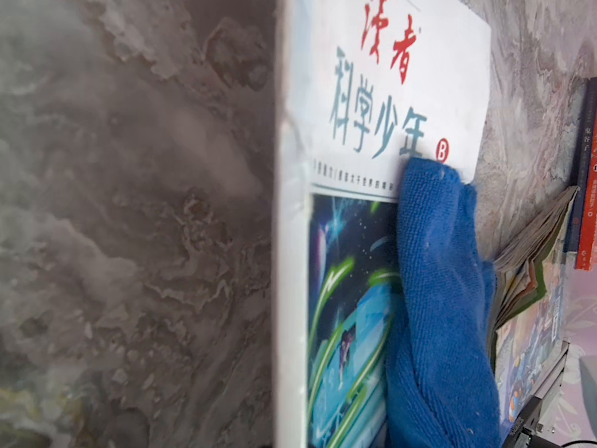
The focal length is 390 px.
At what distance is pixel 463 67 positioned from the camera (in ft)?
0.663

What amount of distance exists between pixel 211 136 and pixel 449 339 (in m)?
0.127

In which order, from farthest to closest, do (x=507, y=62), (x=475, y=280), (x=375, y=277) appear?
(x=507, y=62)
(x=475, y=280)
(x=375, y=277)

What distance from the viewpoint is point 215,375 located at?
113 mm

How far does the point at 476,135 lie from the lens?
225 mm

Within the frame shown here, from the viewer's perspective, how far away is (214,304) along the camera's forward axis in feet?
0.360

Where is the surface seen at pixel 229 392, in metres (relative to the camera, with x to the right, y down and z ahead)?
(-0.022, 0.050, 0.118)

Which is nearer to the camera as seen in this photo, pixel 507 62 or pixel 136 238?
pixel 136 238

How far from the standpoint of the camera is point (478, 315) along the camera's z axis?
18.0cm

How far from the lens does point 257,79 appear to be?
11.0 cm

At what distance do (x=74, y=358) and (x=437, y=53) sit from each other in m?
0.179

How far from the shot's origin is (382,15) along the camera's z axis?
14.3 cm

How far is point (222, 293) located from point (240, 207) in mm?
24

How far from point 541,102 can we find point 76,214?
13.94 inches

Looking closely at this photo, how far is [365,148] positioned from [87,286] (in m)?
0.097

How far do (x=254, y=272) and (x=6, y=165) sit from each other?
0.067 m

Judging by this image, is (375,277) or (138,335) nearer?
(138,335)

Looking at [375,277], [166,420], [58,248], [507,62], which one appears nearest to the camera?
[58,248]

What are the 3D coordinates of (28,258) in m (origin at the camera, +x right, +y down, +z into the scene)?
(-0.054, 0.007, 0.076)

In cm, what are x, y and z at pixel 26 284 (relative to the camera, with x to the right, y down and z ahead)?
(-5.5, 1.1, 7.6)

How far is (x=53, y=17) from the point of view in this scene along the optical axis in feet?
0.245

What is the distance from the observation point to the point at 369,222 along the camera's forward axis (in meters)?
0.147

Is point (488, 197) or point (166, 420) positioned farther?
point (488, 197)
